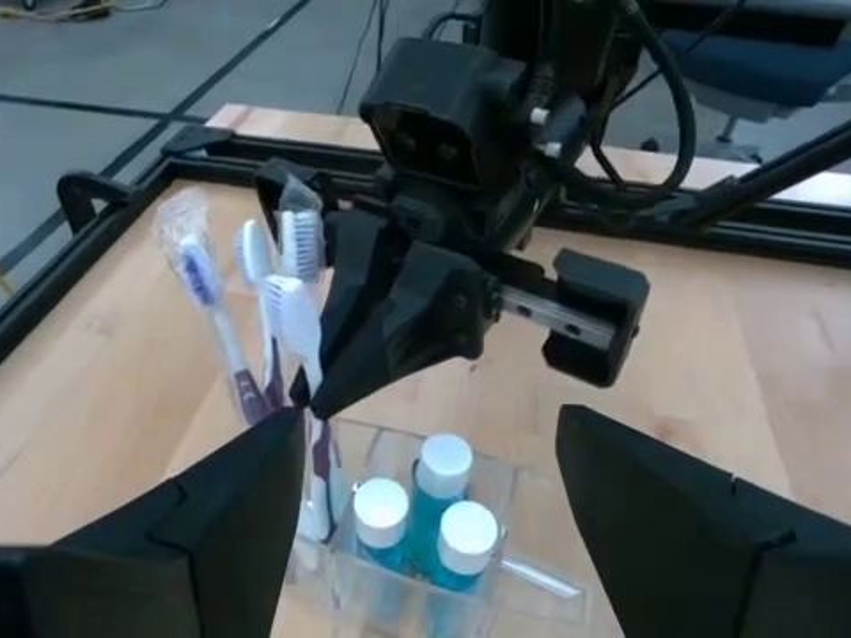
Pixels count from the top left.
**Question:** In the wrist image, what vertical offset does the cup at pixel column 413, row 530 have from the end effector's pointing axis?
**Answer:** down 11.7 cm

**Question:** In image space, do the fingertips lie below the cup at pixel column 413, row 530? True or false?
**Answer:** false

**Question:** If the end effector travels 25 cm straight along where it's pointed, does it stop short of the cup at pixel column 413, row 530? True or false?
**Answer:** false

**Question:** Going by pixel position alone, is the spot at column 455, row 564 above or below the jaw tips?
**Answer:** below

